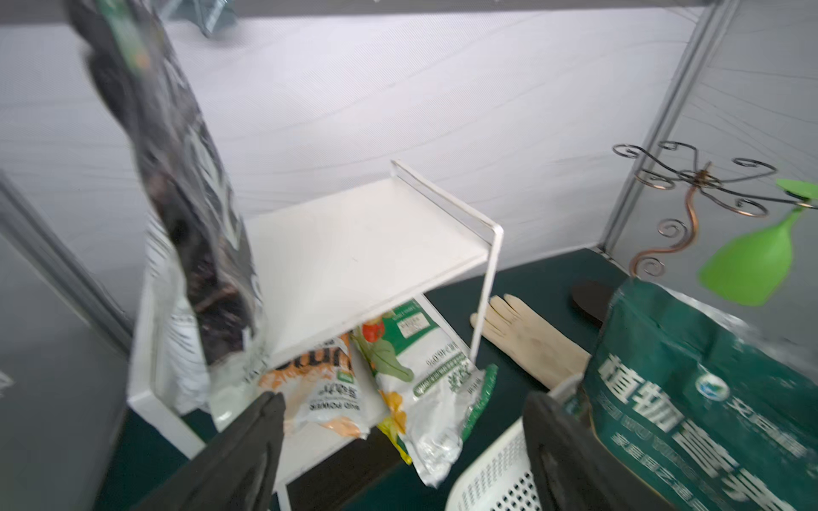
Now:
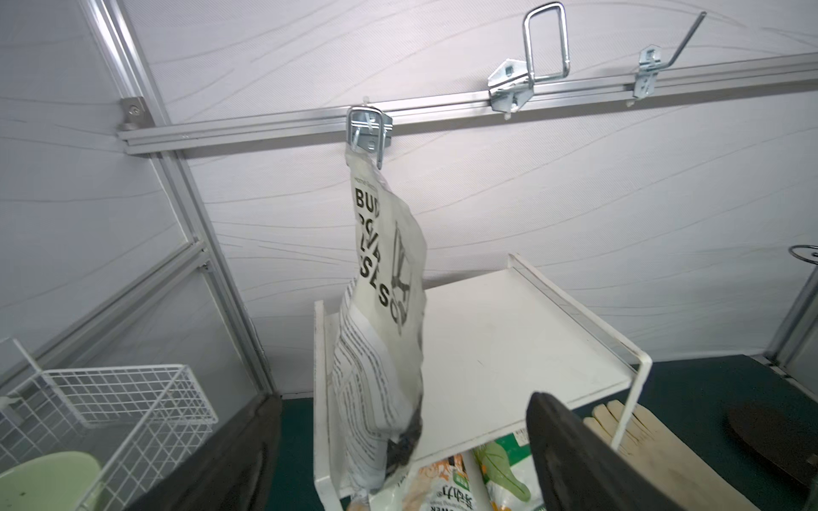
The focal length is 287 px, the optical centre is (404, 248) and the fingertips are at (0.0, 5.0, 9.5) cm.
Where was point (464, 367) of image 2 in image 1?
[337, 266]
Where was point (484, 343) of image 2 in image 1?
[360, 243]
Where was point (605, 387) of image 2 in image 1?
[466, 261]
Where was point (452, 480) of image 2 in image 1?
[336, 378]
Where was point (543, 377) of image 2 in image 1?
[412, 263]
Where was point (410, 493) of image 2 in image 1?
[291, 398]
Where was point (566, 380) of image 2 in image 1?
[433, 260]
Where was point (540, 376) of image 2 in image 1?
[409, 263]
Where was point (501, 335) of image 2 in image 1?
[378, 234]
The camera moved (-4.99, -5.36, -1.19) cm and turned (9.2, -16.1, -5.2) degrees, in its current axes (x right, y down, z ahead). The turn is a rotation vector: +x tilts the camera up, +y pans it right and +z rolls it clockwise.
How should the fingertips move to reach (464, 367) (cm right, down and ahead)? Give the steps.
In image 1: (337, 266)
Lens distortion: small, but non-square pixels can throw off triangulation
Depth ≈ 28.6 cm
Right of the camera ≈ 6.0 cm
Down from the camera ≈ 11.2 cm
Offset = (right, down, depth) - fingertips = (6.0, 11.2, 28.6) - (0.0, 5.0, 9.5) = (6.0, 6.2, 19.1) cm
Between the fingers? no
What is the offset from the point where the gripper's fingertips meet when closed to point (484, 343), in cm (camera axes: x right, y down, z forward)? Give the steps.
In image 1: (360, 243)
Lens distortion: small, but non-square pixels can throw off triangulation
Depth ≈ 31.1 cm
Right of the camera ≈ 8.7 cm
Down from the camera ≈ 9.7 cm
Offset = (right, down, depth) - fingertips = (8.7, 9.7, 31.1) - (0.0, 5.0, 9.5) = (8.7, 4.7, 21.6) cm
Between the fingers? no
